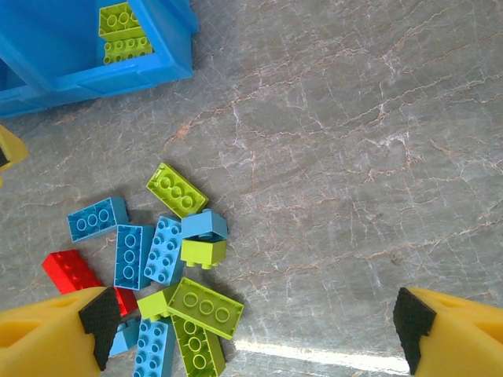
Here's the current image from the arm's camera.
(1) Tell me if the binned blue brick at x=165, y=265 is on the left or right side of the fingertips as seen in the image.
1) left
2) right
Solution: 1
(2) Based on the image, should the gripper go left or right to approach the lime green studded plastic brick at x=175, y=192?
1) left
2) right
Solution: 1
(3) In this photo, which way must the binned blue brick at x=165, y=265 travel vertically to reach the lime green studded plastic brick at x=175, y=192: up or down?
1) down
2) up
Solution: 2
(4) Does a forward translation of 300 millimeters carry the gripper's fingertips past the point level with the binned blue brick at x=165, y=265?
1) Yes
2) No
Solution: 1
